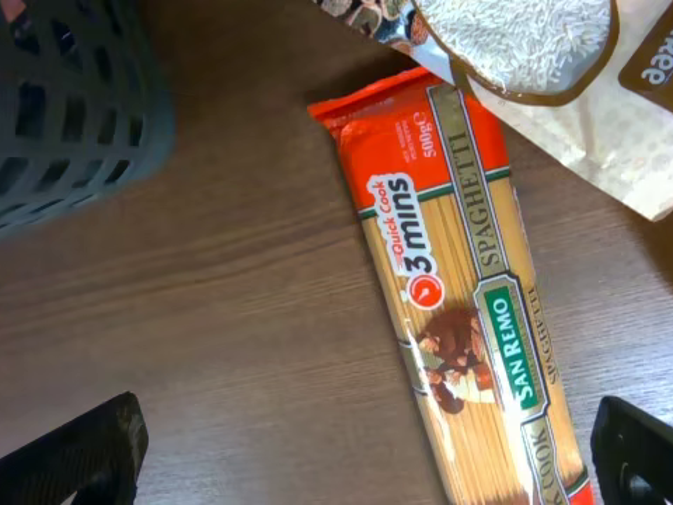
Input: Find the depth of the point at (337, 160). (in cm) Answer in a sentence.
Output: The depth is 27.5 cm.
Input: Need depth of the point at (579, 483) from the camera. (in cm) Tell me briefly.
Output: 24.6 cm or so.
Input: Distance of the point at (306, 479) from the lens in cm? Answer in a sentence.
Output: The depth is 30.9 cm.
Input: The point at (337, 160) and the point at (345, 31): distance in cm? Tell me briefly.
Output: Roughly 7.4 cm.
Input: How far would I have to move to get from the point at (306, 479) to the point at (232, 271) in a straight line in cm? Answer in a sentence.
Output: They're about 14.9 cm apart.
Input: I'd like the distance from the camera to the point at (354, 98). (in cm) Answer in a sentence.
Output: I'd estimate 24.1 cm.
